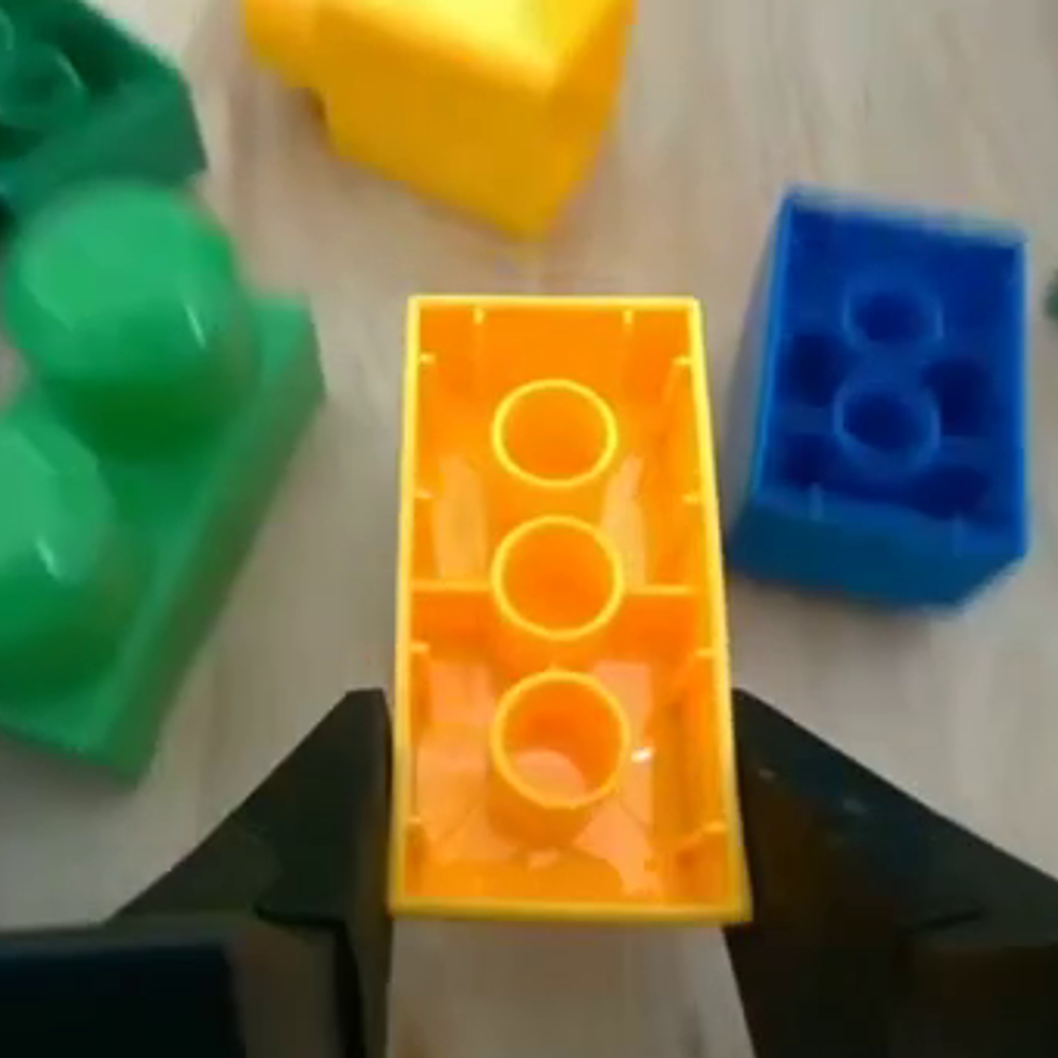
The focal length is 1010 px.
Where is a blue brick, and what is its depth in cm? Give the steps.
Pixel: (882, 396)
Edge pixels: (873, 601), (900, 207)
Size in pixels = sqrt((900 - 873)^2 + (601 - 207)^2) = 395 px
Actual size: about 5.1 cm
Depth = focal length * actual size / size in pixels = 1010 * 5.1 / 395 = 13.0 cm
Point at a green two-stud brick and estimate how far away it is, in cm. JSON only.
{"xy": [76, 480], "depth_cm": 10.1}
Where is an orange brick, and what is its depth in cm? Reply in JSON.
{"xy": [567, 611], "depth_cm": 10.1}
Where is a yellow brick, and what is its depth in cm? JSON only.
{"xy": [440, 91], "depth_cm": 13.9}
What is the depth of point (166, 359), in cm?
10.6
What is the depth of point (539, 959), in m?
0.12
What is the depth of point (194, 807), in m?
0.12
